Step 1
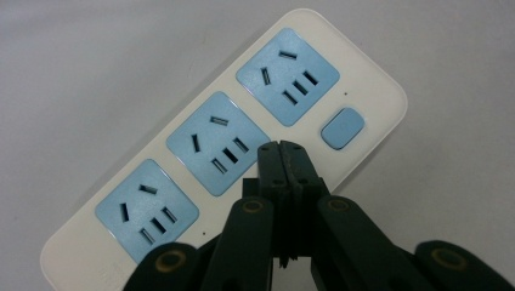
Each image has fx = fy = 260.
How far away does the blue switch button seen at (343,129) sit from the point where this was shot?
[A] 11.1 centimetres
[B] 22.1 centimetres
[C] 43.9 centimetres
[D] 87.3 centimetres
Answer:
[A] 11.1 centimetres
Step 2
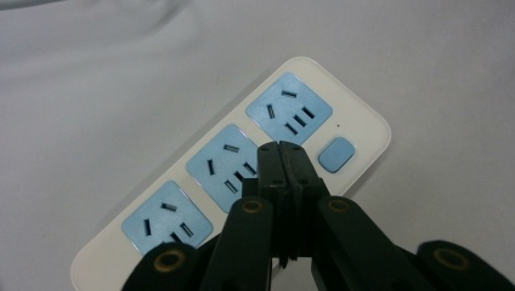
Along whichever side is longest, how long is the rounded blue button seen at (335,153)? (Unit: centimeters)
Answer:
1.9 centimetres
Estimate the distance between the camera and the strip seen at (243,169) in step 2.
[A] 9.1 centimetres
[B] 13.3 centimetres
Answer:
[B] 13.3 centimetres
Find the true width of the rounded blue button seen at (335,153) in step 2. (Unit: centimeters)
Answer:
1.2 centimetres
